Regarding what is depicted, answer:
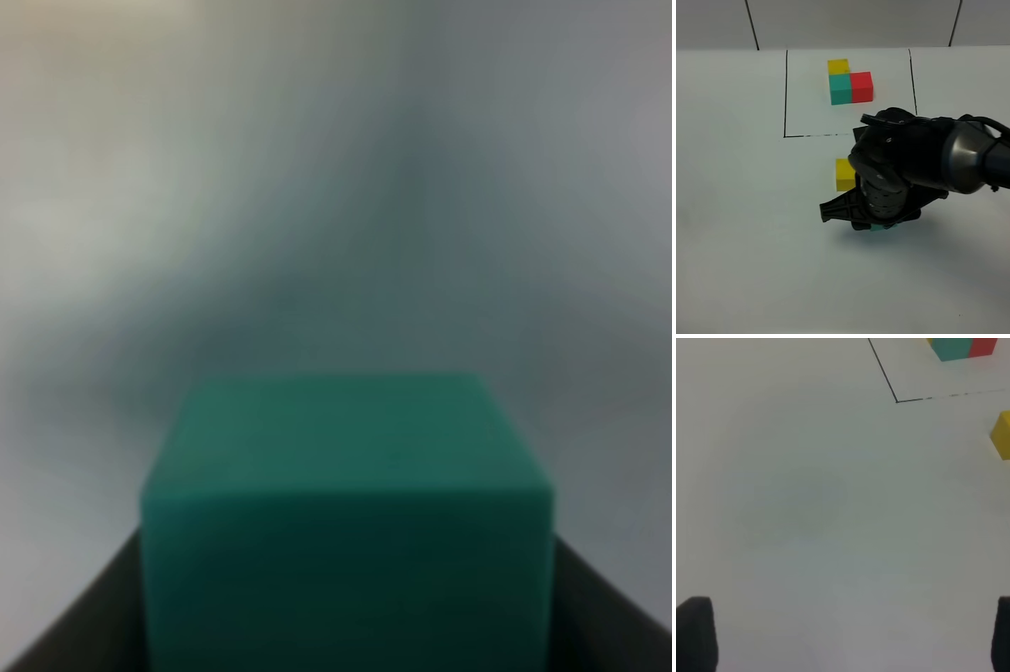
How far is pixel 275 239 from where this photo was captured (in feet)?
0.560

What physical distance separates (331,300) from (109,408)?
0.163ft

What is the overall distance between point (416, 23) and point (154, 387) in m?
0.087

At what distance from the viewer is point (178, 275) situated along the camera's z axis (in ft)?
0.557

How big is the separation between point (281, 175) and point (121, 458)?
0.215ft

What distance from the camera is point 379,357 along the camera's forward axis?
17.7 centimetres

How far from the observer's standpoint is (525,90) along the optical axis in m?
0.171

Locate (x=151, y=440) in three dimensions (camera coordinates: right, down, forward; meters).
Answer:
(-0.038, 0.021, 0.175)

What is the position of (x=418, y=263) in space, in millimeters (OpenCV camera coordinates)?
(17, -15, 175)

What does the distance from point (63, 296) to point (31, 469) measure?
0.119 ft

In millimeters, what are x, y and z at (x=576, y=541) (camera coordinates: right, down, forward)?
(51, 44, 187)

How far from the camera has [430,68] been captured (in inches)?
6.64

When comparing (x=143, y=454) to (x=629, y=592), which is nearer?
(x=629, y=592)

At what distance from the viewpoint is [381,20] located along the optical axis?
0.166 metres

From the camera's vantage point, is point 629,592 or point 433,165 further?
point 433,165

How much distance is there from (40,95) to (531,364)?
11.0 cm

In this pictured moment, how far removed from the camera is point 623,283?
179mm

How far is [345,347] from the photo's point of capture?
17.6 cm

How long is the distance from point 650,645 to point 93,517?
0.374ft

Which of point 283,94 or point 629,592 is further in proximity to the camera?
point 283,94

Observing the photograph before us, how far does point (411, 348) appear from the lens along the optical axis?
0.582 ft
